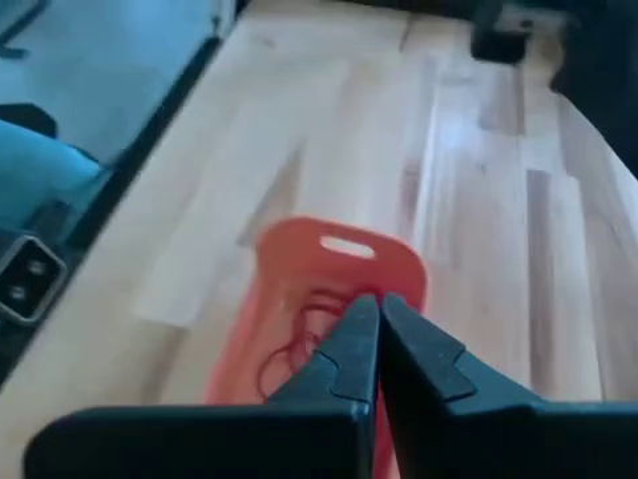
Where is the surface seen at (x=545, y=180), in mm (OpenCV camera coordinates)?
(191, -50, 354)

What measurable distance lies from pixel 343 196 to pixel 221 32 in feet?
0.826

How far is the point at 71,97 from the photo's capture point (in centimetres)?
161.9

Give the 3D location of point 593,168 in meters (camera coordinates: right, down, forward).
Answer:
(0.237, -0.061, 0.361)

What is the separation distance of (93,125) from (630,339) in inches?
65.31

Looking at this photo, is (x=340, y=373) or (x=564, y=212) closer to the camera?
(x=340, y=373)

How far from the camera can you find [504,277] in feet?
0.997

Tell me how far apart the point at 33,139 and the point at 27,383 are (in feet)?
1.199

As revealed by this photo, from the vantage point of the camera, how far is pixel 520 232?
32.6 cm

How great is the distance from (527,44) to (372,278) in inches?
6.33

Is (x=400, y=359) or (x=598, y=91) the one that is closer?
(x=400, y=359)

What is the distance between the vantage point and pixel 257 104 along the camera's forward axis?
40.7cm

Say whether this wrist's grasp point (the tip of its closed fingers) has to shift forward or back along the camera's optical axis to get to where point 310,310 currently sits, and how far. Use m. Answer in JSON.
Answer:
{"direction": "forward", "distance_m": 0.179}

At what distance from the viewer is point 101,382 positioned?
0.269 metres

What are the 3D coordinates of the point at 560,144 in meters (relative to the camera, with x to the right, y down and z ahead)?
(0.217, -0.085, 0.377)

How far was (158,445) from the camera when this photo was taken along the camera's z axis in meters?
0.036

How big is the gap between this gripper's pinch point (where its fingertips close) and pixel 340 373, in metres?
0.045

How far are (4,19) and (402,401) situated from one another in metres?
2.481

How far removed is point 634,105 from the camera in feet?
0.599

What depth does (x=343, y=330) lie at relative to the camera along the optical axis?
0.082 metres

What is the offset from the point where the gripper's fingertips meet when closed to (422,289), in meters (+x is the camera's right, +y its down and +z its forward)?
(0.042, 0.009, 0.130)

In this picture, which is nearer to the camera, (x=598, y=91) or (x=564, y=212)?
(x=598, y=91)

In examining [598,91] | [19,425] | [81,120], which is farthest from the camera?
[81,120]

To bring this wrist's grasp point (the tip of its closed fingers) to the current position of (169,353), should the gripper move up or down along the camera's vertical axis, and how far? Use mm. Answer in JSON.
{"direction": "down", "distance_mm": 53}

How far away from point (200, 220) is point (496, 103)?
0.295 m

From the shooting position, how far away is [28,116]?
0.672m

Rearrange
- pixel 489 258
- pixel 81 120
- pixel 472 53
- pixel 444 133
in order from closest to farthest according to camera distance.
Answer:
pixel 472 53, pixel 489 258, pixel 444 133, pixel 81 120
